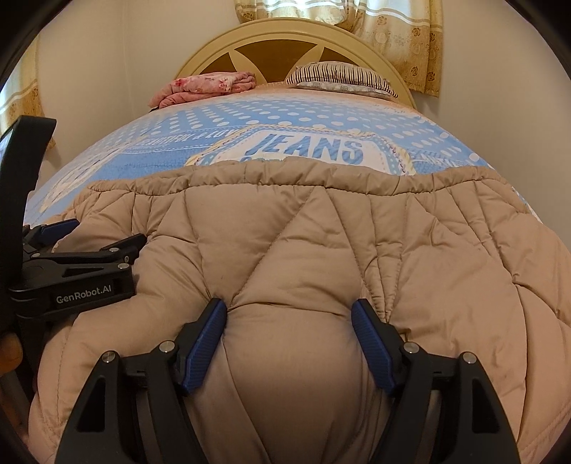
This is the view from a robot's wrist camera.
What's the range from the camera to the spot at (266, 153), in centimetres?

29.2 cm

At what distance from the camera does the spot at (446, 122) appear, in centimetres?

113.8 cm

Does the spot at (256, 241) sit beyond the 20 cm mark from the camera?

no

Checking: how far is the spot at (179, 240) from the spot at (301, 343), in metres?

0.091 m

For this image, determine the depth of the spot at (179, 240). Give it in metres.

0.122 m

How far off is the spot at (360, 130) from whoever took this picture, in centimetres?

40.0 cm

